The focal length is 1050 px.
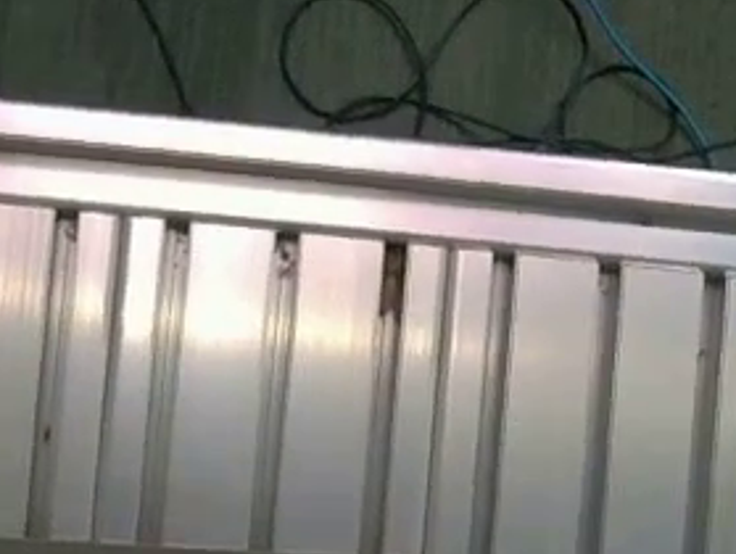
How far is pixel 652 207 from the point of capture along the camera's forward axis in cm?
41.2

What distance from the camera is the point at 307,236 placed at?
387mm

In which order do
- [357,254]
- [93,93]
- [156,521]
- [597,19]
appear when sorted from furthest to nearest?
1. [597,19]
2. [93,93]
3. [357,254]
4. [156,521]

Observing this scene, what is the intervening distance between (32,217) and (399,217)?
0.133m

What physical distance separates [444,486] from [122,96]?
954 millimetres

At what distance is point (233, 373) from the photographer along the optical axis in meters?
0.375

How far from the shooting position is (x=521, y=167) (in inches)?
15.89

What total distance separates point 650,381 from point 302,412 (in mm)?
130

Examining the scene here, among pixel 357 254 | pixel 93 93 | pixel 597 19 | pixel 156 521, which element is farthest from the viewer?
pixel 597 19

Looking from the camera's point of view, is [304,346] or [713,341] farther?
[713,341]

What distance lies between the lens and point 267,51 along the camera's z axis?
1272mm

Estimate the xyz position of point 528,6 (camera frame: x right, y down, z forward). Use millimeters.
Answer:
(187, -319, 1337)

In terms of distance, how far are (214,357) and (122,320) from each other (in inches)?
1.41

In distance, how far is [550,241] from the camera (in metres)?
0.403

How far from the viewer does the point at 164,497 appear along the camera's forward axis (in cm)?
36.6

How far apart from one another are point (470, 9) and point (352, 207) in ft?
3.230

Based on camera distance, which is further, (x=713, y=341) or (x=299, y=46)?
(x=299, y=46)

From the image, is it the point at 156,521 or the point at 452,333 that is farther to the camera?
the point at 452,333

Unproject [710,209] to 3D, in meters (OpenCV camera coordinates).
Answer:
(0.126, -0.024, 0.415)

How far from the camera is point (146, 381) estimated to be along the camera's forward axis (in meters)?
0.369

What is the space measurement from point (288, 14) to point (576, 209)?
932 mm

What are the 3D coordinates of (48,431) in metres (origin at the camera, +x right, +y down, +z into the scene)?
(-0.115, 0.055, 0.366)

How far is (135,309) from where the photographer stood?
373 mm
